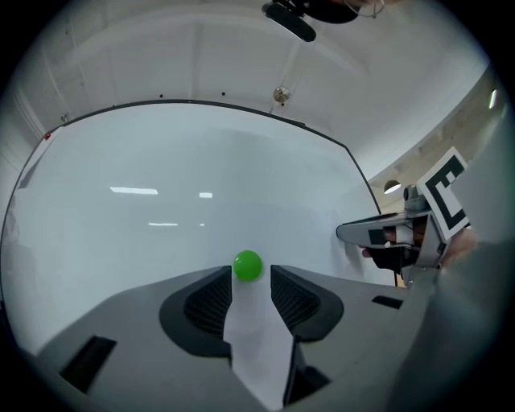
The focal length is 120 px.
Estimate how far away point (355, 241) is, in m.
0.143
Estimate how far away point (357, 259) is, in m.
0.174
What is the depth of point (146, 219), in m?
0.100
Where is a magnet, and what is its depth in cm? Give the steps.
Location: (247, 265)
Edge pixels: (247, 250), (247, 282)
Size in pixels = 282 - 250 = 32 px
Physical size ≈ 3.1 cm
Depth = focal length × physical size / size in pixels = 120 × 3.1 / 32 = 11.6 cm
